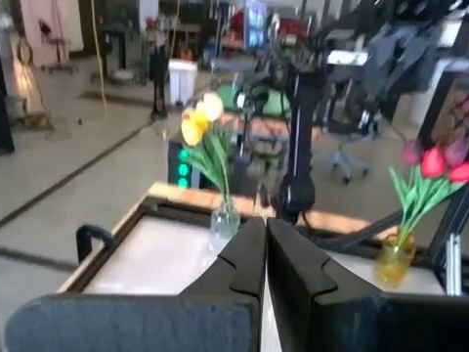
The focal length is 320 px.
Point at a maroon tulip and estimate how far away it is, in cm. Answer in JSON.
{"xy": [456, 152], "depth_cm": 52.6}
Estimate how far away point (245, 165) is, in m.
2.75
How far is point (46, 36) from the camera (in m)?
5.04
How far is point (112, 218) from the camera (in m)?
2.29
